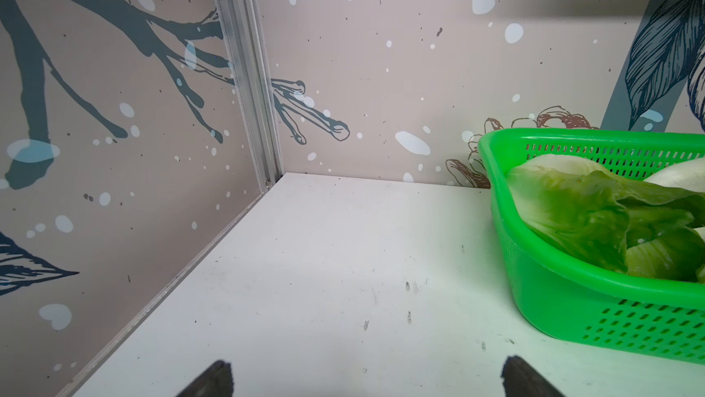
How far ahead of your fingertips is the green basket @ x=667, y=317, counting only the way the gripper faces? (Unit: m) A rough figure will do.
Roughly 0.07 m ahead of the tips.
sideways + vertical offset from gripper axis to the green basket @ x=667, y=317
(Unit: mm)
The alignment correction needed for the green basket @ x=667, y=317 in gripper coordinates is 198 mm right and 48 mm down.
